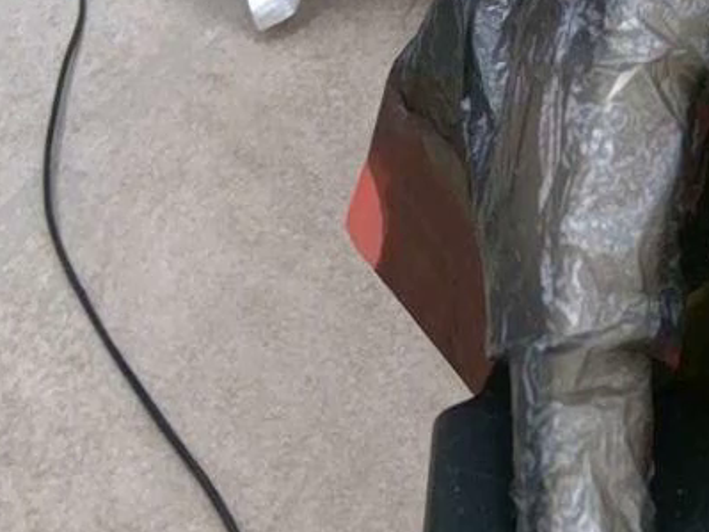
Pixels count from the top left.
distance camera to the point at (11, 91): 91 cm
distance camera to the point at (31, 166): 85 cm
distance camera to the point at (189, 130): 84 cm
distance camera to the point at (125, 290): 74 cm
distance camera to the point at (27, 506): 64 cm
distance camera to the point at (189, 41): 91 cm
